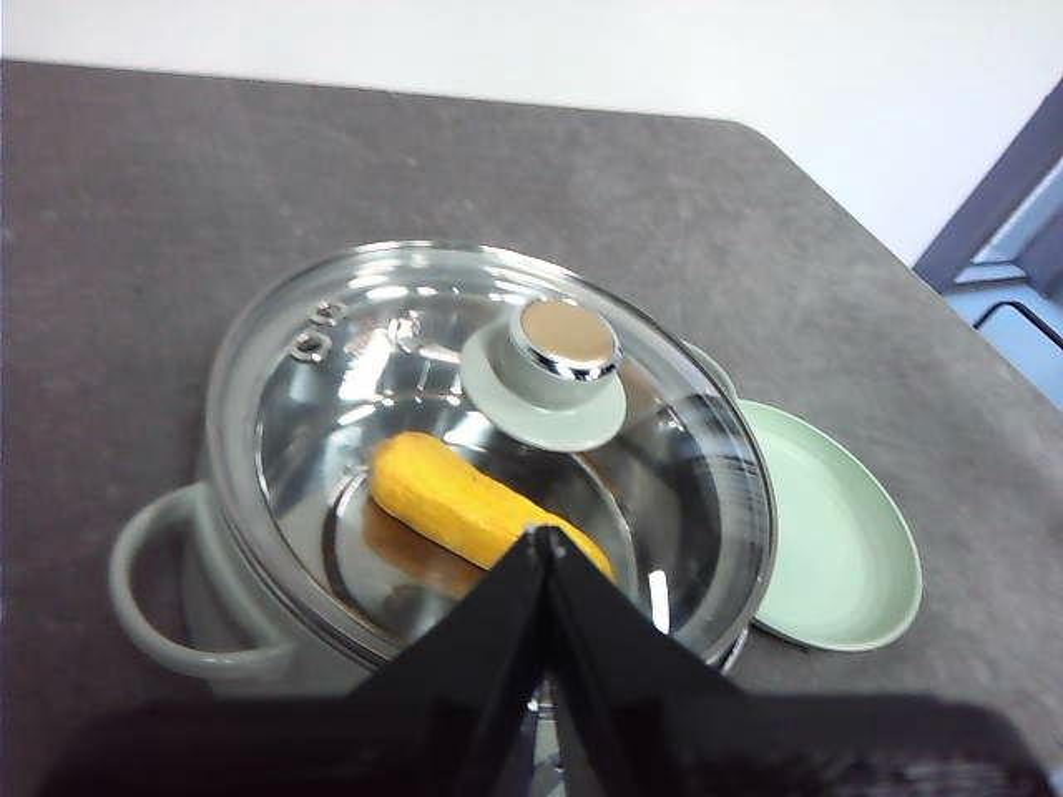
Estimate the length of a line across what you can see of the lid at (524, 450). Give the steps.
Physical size ≈ 23.6 cm
Opposite edges: (208, 455), (755, 447)
Size in pixels = √((755 - 208)² + (455 - 447)²) = 547 px
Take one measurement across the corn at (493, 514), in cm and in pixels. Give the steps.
Physical size ≈ 3.9 cm
Opposite edges: (466, 558), (510, 490)
Size in pixels = √((510 - 466)² + (558 - 490)²) = 81 px
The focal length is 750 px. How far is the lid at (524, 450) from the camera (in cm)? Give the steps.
Depth = focal length × physical size / size in pixels = 750 × 23.6 / 547 = 32.4 cm
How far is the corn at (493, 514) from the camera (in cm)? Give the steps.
Depth = focal length × physical size / size in pixels = 750 × 3.9 / 81 = 36.1 cm
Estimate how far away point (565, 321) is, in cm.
28.8
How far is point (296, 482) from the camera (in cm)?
35.3
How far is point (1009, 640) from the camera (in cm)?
53.5
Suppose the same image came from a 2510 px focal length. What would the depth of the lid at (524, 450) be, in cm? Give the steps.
Depth = focal length × physical size / size in pixels = 2510 × 23.6 / 547 = 108.3 cm
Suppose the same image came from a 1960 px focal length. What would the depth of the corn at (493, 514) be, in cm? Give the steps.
Depth = focal length × physical size / size in pixels = 1960 × 3.9 / 81 = 94.4 cm
